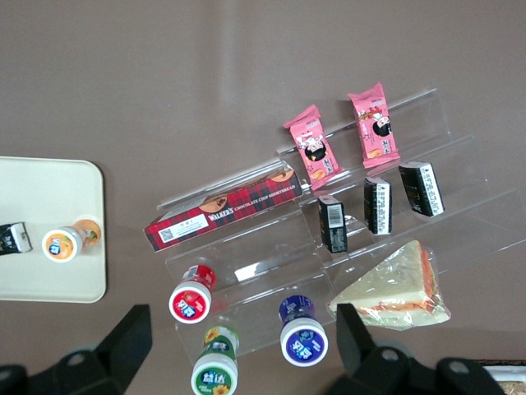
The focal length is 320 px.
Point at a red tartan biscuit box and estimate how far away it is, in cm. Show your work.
Pixel: (179, 225)
Endpoints: (147, 237), (297, 179)
Apparent size = √((297 − 147)² + (237 − 179)²) = 161 px
True size ≈ 23.6 cm
Distance = focal length × true size ÷ apparent size = 320 × 23.6 ÷ 161 = 46.9 cm
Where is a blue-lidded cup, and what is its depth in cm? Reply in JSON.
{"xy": [304, 337], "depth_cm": 36.8}
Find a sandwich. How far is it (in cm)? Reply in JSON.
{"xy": [397, 295], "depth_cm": 36.5}
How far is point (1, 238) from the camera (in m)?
0.544
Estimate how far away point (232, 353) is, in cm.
40.3
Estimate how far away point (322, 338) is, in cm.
36.9
